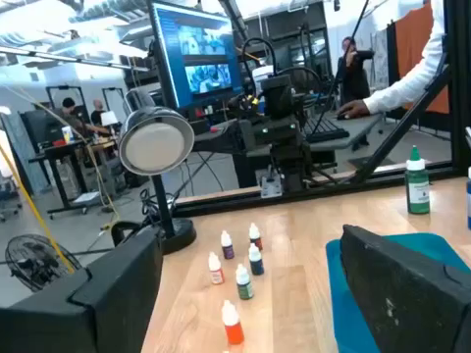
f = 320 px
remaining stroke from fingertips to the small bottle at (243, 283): 25.5 centimetres.
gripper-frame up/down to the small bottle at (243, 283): Down by 22.1 centimetres.
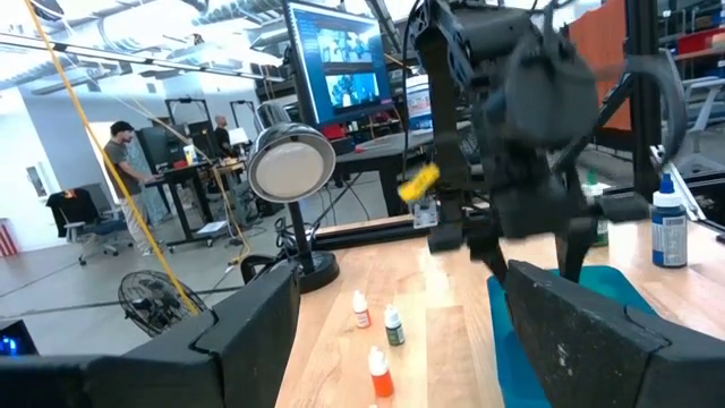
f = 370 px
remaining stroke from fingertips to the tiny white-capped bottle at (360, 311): 31.7 centimetres.
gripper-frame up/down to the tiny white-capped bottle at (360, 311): Down by 24.1 centimetres.
